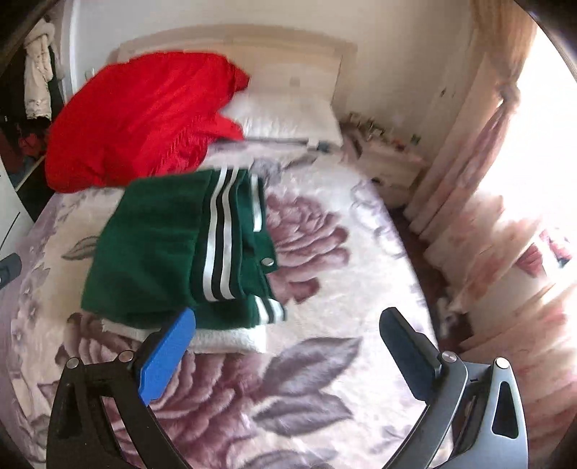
Operator: Say the depth of the green striped garment at pixel (184,249). I need it in mm. Answer in JSON.
Robot: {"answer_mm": 318}
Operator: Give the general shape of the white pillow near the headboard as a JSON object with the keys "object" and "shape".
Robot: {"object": "white pillow", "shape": "rectangular"}
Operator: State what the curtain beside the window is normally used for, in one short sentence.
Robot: It is normally used to block light and give privacy at a window.
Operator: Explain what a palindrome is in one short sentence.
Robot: A palindrome is a word or phrase that reads the same forwards and backwards.
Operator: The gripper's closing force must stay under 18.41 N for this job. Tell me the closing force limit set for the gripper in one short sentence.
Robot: The gripper's closing force must stay under 18.41 N.
Operator: What depth does the camera see point (464,207) at, in mm? Answer in JSON.
Robot: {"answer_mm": 1091}
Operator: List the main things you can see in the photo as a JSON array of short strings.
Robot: ["bed", "pillow", "red puffy fabric item", "green garment with white stripes", "folded white cloth", "floral bedspread", "bedside table", "curtain", "gripper fingers"]
